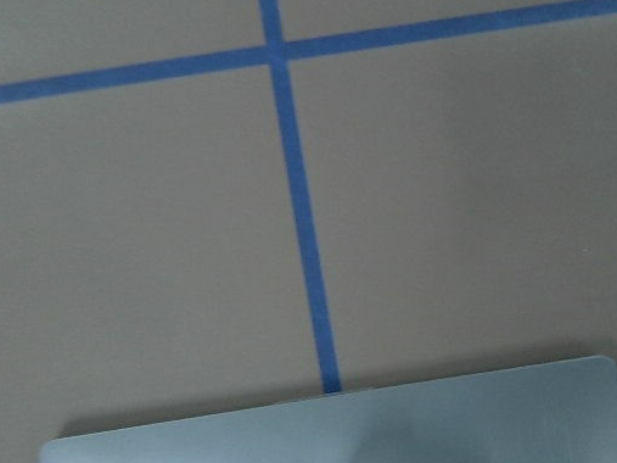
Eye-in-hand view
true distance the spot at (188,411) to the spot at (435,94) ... 22.7 cm.
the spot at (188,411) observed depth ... 34.6 cm.
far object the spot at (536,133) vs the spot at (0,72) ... The spot at (0,72).
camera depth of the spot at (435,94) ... 33.1 cm.
